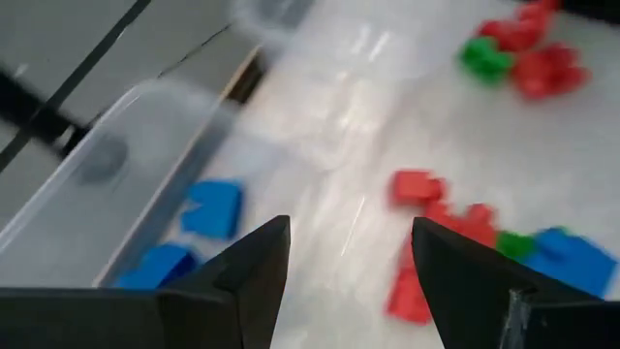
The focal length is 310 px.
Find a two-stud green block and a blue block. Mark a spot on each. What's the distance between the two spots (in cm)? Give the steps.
Two-stud green block: at (489, 63), depth ≈ 40.7 cm
Blue block: at (211, 219), depth ≈ 33.6 cm
Gap across the image ≈ 39.2 cm
Depth gap = 40.7 - 33.6 = 7.1 cm
Distance = √(gap across the image² + depth gap²) = √(39.2² + 7.1²) = 39.8 cm
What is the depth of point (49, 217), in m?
0.220
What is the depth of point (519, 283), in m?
0.061
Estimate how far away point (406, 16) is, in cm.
47.9
